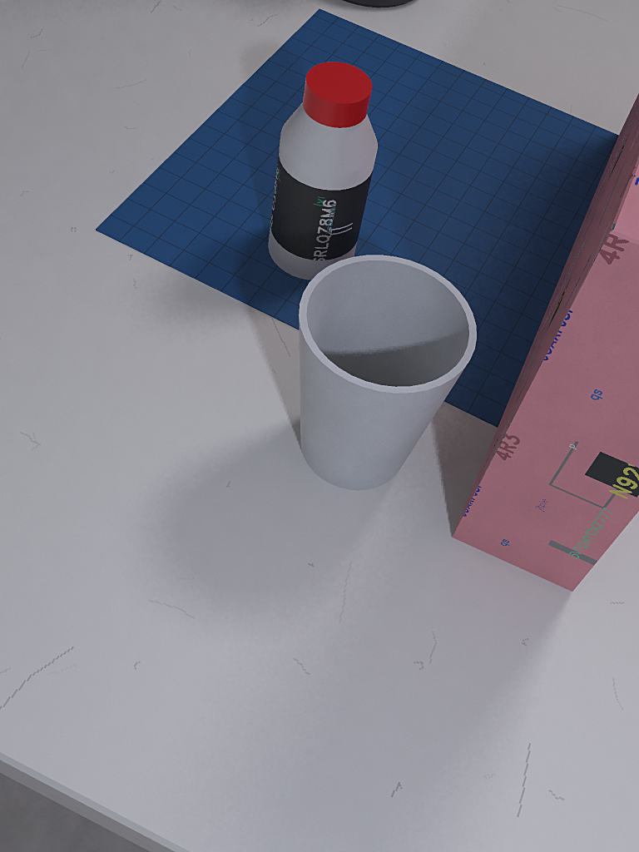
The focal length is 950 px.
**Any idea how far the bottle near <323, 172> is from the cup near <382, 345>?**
8.7 cm

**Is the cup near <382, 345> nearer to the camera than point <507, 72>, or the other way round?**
the cup near <382, 345>

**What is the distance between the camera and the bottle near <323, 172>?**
43.8 cm

